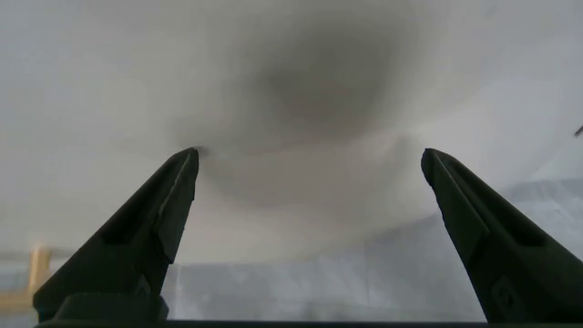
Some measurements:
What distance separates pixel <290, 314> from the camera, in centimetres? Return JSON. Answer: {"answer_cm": 72.1}
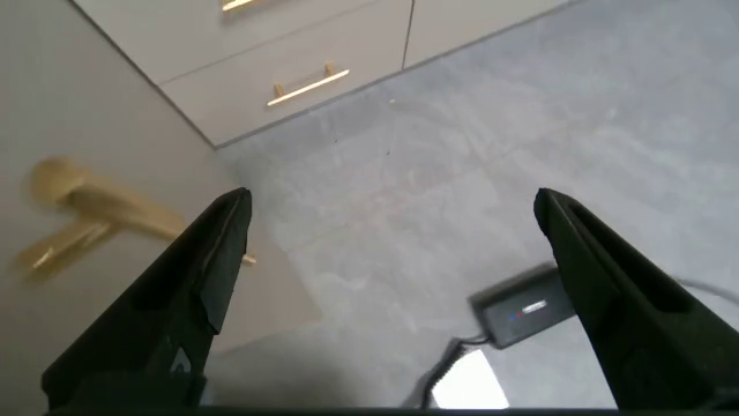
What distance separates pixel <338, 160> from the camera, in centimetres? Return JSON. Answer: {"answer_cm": 86.1}
